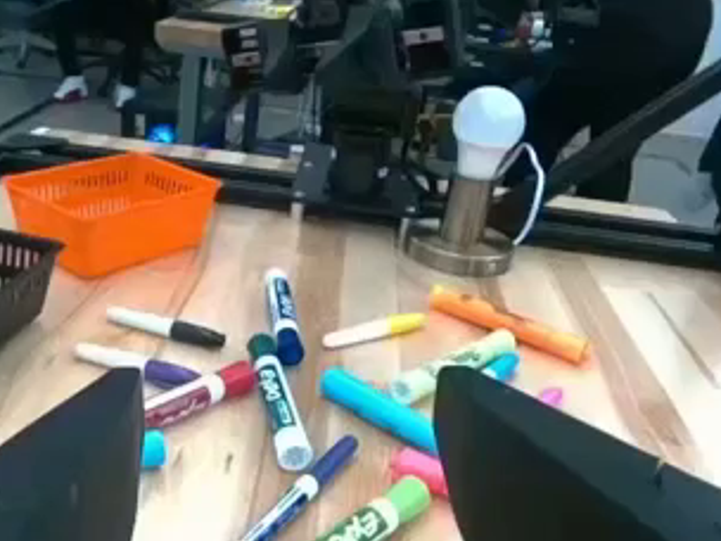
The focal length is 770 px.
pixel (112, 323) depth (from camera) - 52 centimeters
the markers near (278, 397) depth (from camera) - 44 centimeters
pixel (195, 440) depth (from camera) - 42 centimeters
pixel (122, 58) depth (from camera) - 430 centimeters
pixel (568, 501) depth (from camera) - 8 centimeters
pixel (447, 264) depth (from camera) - 69 centimeters
